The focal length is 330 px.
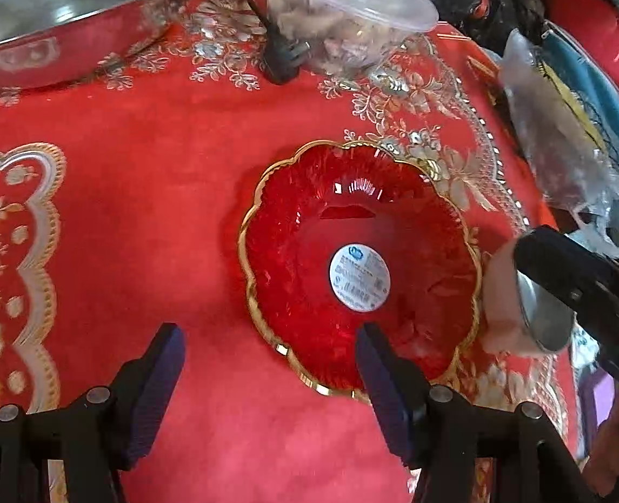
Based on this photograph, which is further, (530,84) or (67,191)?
(530,84)

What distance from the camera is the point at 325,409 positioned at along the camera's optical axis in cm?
17.9

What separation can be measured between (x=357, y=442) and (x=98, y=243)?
0.195 m

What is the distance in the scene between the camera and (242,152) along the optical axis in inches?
8.62

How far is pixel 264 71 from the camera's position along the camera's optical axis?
0.256m

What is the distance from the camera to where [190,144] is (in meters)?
0.208

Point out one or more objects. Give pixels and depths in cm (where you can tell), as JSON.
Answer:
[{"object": "glass lid", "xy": [64, 1]}, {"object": "red glass plate", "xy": [399, 212]}, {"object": "black plug", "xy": [283, 60], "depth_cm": 24.0}, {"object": "clear bag", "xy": [572, 125]}, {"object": "red basin", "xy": [610, 39]}, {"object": "red patterned tablecloth", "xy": [134, 190], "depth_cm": 18.4}]

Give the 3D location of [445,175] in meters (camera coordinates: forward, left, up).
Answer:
(0.282, -0.125, 0.068)

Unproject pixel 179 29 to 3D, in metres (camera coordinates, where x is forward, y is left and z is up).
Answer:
(0.246, 0.117, 0.210)

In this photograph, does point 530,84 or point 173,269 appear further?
point 530,84

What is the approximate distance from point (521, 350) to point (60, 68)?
15.61 inches

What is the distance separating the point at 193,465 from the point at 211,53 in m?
0.307

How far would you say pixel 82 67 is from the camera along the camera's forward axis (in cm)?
17.6

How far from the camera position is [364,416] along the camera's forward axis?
0.185m

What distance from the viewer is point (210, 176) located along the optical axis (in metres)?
0.205

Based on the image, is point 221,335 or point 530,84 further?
point 530,84

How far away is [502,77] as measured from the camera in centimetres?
33.8

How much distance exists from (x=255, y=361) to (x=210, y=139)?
5.85 inches
